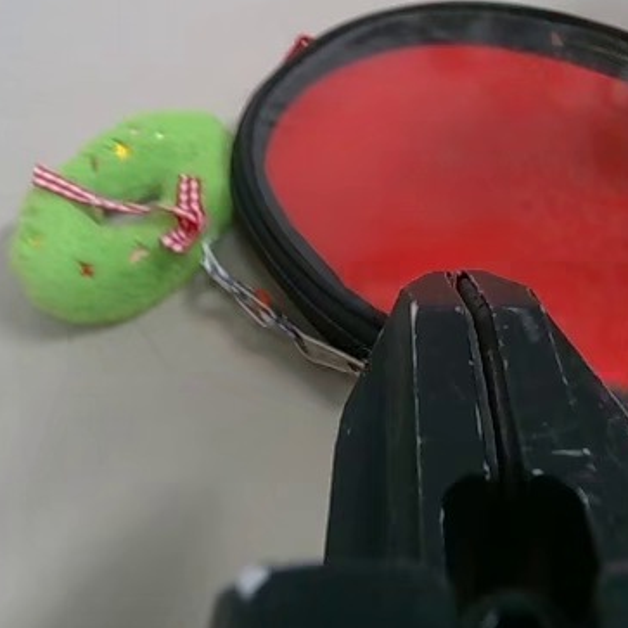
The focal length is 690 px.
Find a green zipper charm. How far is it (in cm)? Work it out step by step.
Position in the image: (115, 236)
Edge pixels: (20, 280), (229, 162)
Size in pixels = √((229 − 20)² + (280 − 162)²) = 240 px
Real size ≈ 6.5 cm
Distance from the camera = focal length × real size ÷ size in pixels = 690 × 6.5 ÷ 240 = 18.7 cm
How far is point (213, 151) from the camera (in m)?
0.20
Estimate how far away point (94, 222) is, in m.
0.19
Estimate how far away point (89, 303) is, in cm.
17.8
